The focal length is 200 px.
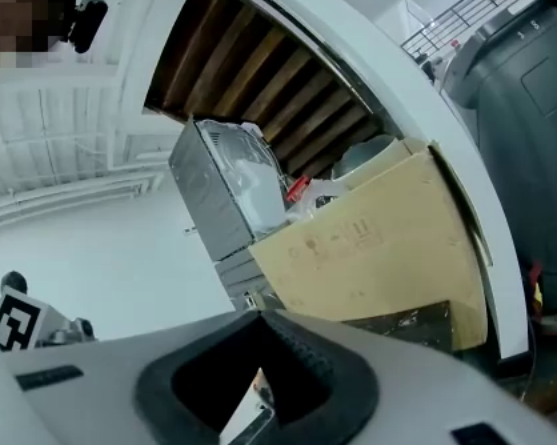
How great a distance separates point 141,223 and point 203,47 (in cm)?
220.4

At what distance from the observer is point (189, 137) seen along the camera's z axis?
109.4cm

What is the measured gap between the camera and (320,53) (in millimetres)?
1315

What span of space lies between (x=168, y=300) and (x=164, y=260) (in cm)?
51.9

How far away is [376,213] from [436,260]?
14.6 centimetres

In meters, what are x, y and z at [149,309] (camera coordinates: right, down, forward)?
(-1.512, 1.068, 2.031)

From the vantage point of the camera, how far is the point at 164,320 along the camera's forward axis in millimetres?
2089

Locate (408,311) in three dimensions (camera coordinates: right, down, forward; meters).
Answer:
(0.281, 0.192, 0.381)

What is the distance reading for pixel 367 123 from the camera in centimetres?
202.8

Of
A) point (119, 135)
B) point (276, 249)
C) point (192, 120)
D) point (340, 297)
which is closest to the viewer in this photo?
point (340, 297)

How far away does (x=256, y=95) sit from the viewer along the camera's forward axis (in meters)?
1.708

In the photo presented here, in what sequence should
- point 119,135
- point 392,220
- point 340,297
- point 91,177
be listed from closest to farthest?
point 392,220
point 340,297
point 119,135
point 91,177

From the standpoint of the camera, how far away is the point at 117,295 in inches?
72.99

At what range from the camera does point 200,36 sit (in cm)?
109.9

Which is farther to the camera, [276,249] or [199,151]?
[199,151]

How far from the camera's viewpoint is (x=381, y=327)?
38.5 cm

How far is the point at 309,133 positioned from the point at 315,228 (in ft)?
6.318

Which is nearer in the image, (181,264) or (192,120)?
(192,120)

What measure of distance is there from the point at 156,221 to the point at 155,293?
0.972 meters

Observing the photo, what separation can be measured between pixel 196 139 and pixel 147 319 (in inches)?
84.88

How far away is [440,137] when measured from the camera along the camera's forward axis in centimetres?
41.3

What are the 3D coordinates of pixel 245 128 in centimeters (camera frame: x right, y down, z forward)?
(-22.8, -67.5, 133.7)

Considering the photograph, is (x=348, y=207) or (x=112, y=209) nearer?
(x=348, y=207)
